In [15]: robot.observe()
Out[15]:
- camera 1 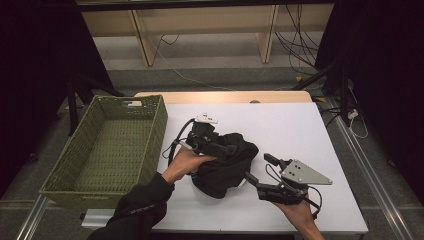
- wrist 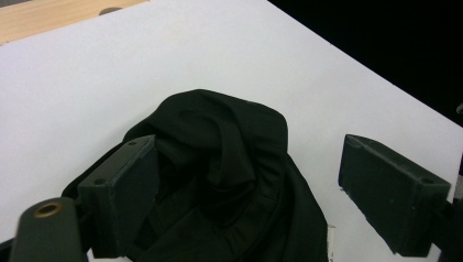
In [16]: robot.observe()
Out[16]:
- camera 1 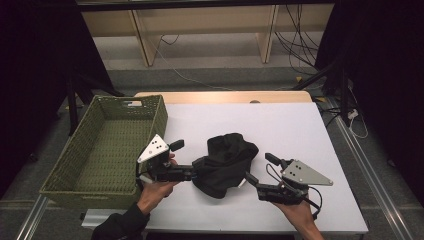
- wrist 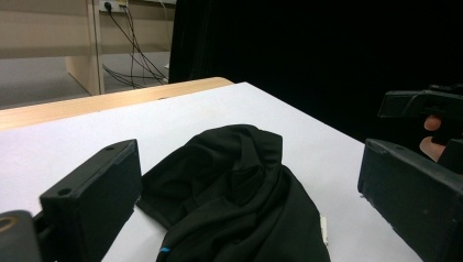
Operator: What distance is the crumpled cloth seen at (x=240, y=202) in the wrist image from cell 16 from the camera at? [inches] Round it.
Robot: Depth: 9 inches.
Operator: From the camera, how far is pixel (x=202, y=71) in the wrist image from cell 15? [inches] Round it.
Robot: 13 inches or so.
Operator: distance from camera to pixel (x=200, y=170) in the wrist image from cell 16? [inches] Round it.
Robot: About 11 inches from the camera.
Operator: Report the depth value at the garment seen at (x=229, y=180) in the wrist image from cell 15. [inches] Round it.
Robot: Estimated at 6 inches.
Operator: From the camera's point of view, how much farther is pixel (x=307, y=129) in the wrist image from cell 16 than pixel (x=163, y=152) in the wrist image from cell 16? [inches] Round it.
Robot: 6 inches farther.
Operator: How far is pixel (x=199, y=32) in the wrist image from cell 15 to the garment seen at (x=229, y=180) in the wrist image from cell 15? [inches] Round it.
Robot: Straight line: 11 inches.
